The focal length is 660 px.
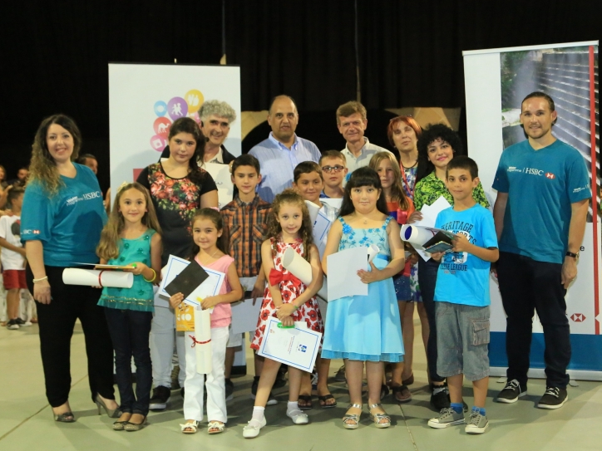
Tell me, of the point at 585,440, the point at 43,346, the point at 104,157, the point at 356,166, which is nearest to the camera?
the point at 585,440

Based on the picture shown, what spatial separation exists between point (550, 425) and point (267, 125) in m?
8.01

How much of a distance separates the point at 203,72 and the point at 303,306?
2.03 meters

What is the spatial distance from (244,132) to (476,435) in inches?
282

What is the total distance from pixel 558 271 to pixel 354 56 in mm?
6212

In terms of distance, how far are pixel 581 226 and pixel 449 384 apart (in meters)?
1.17

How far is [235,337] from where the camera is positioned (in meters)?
4.23

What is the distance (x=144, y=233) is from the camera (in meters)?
3.69

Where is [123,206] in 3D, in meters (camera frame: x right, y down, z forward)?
(-0.96, -0.10, 3.64)

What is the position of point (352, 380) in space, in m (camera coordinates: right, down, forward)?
(0.27, 0.83, 3.52)

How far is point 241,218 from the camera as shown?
4.02 m

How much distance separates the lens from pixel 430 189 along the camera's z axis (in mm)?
3746

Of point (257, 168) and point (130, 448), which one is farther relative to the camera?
point (257, 168)

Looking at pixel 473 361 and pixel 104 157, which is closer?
pixel 473 361

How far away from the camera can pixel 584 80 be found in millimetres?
4096

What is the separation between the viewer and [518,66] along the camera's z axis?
424cm

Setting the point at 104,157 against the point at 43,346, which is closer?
the point at 43,346

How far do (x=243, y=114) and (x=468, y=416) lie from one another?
687 cm

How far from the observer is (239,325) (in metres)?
4.10

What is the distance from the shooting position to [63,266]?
3.67 metres

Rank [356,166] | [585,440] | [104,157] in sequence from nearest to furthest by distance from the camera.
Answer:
[585,440] < [356,166] < [104,157]

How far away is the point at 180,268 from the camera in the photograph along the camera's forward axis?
11.5 feet

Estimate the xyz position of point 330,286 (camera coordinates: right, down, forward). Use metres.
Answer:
(0.15, 0.31, 3.42)
